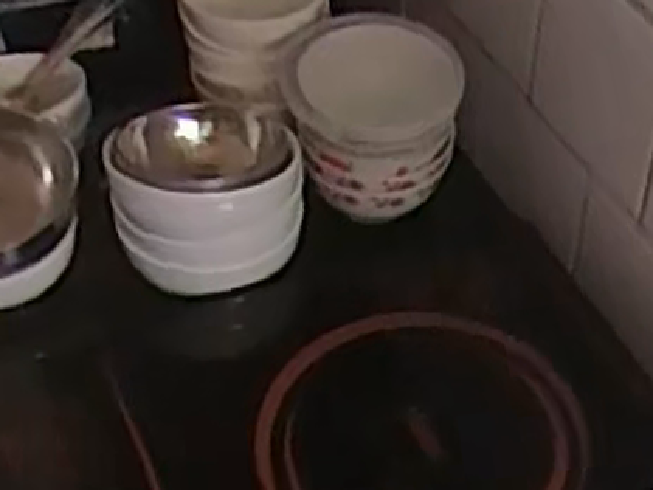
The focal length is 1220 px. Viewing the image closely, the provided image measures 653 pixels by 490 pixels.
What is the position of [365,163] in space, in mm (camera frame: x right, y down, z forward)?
(28, -57, 858)

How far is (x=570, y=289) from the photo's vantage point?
837mm

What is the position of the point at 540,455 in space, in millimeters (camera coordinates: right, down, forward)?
(124, 122, 698)

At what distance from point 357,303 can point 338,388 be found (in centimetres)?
13.3

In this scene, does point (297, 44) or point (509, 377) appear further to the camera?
point (297, 44)

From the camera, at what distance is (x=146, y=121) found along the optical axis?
0.842 meters

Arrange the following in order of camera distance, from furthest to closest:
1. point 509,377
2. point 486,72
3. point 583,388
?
point 486,72 > point 583,388 > point 509,377

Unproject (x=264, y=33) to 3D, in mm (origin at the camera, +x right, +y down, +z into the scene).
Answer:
(-45, -155, 902)

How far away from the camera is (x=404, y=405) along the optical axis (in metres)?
0.738

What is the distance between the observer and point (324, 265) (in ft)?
2.920

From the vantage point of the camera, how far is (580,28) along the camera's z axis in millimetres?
844

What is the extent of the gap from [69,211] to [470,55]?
1.154ft

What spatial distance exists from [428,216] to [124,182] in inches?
8.88

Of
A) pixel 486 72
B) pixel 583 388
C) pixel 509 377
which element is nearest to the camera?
pixel 509 377

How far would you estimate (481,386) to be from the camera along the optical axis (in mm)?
737

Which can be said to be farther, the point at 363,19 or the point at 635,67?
the point at 363,19

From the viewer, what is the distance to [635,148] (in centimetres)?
84.2

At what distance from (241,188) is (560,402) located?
23.9 centimetres

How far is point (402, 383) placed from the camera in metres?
0.750

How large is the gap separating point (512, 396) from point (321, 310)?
0.200 m

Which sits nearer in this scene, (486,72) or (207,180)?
(207,180)

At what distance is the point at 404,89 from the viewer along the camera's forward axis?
33.61 inches

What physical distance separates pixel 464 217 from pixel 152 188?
227mm
